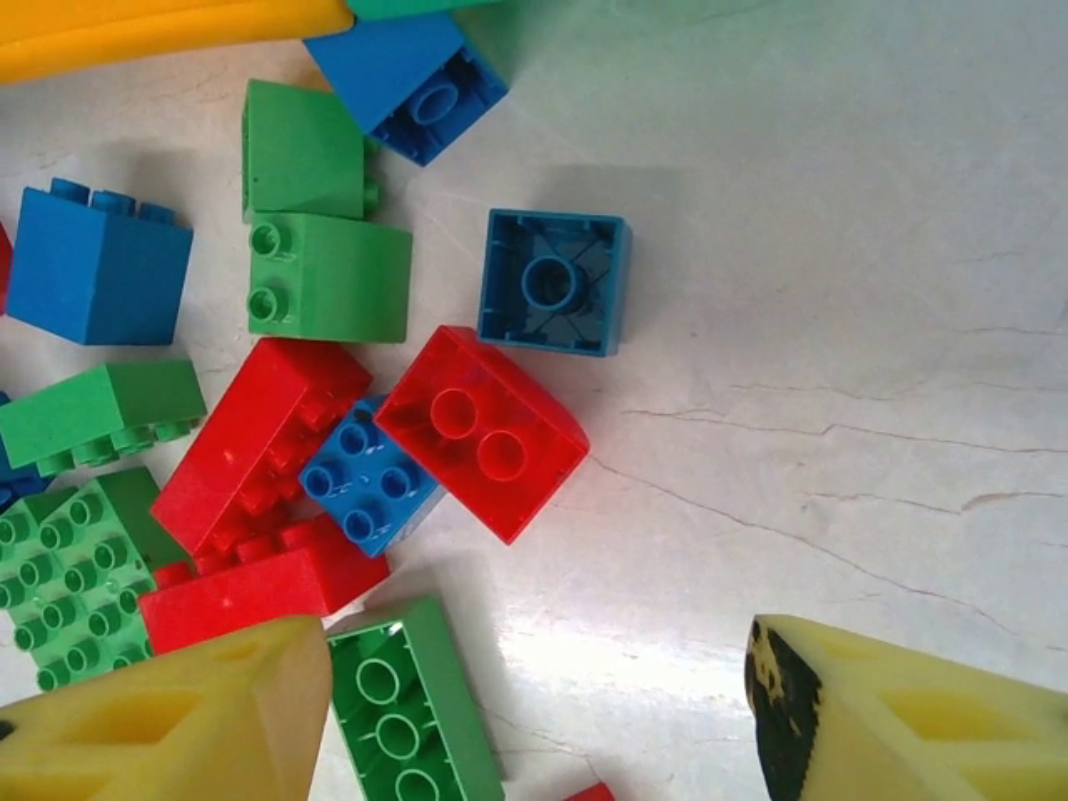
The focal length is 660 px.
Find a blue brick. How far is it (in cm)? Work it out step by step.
Pixel: (97, 271)
Endpoints: (82, 343), (113, 193)
Apparent size = √((113 - 82)² + (343 - 193)²) = 153 px
Real size ≈ 4.4 cm
Depth = focal length × real size / apparent size = 660 × 4.4 / 153 = 19.0 cm
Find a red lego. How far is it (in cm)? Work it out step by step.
Pixel: (473, 418)
Endpoints: (409, 367), (554, 491)
Apparent size = √((554 - 409)² + (491 - 367)²) = 191 px
Real size ≈ 4.7 cm
Depth = focal length × real size / apparent size = 660 × 4.7 / 191 = 16.2 cm
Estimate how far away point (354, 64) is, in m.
0.152
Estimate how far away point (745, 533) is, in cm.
16.7
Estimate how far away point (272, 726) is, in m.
0.075
